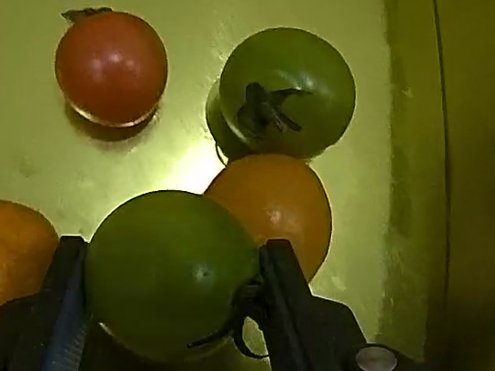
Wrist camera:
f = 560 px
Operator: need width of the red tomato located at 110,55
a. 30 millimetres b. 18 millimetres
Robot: a
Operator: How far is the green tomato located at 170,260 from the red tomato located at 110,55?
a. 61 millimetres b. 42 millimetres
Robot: a
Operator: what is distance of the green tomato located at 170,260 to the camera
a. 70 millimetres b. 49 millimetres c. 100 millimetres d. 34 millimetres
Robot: c
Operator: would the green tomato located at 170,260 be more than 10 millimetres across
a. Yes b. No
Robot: a
